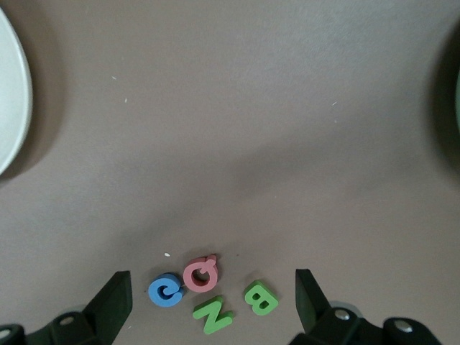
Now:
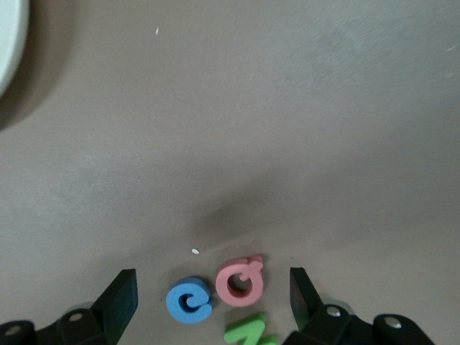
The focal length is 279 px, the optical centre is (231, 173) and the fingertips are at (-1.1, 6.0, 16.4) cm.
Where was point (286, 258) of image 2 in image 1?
[234, 255]
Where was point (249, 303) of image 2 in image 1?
[208, 289]
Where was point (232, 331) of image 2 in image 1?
[198, 310]
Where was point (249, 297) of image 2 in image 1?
[208, 285]
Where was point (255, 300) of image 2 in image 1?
[212, 286]
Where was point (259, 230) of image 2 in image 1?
[213, 236]
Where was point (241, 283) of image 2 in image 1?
[201, 275]
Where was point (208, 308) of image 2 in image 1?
[179, 295]
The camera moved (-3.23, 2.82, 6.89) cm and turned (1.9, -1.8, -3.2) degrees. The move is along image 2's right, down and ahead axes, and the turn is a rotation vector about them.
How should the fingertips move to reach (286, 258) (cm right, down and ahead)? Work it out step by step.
Match in image 1: (234, 255)
Lens distortion: small
Without the rotation = (234, 255) rotated by (-1.9, 1.8, 3.2) degrees = (238, 265)
Parallax in x = 238 − 286 = -48 px
Pixels from centre = 238 − 231 = 7 px
Depth = (focal length × move right − pixels from centre × move ahead) / parallax = (279 × (-3.23) − 7 × 6.89) / (-48) = (-901.17 − 48.23) / (-48) = -949.4 / (-48) = 19.8 cm
Right of the camera = (x − centre x) × depth / focal length = (286 − 231) × 19.8 / 279 = 3.9 cm
Down from the camera = (y − centre y) × depth / focal length = (258 − 173) × 19.8 / 279 = 6.0 cm
Offset = (right, down, depth) − fingertips = (3.9, 6.0, 19.8) − (-1.1, 6.0, 16.4) = (5.0, 0.0, 3.4) cm
If I closed now, would that point be between the fingertips? no
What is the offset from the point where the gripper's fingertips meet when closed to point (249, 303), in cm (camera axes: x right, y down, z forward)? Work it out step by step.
Match in image 1: (208, 289)
Lens distortion: small
Without the rotation = (208, 289) rotated by (-1.9, 1.8, 3.2) degrees = (210, 298)
Parallax in x = 210 − 249 = -39 px
Pixels from centre = 210 − 231 = -21 px
Depth = (focal length × move right − pixels from centre × move ahead) / parallax = (279 × (-3.23) − (-21) × 6.89) / (-39) = (-901.17 − (-144.69)) / (-39) = -756.48 / (-39) = 19.4 cm
Right of the camera = (x − centre x) × depth / focal length = (249 − 231) × 19.4 / 279 = 1.3 cm
Down from the camera = (y − centre y) × depth / focal length = (303 − 173) × 19.4 / 279 = 9.0 cm
Offset = (right, down, depth) − fingertips = (1.3, 9.0, 19.4) − (-1.1, 6.0, 16.4) = (2.4, 3.0, 3.0) cm
If I closed now, would that point be between the fingertips? no
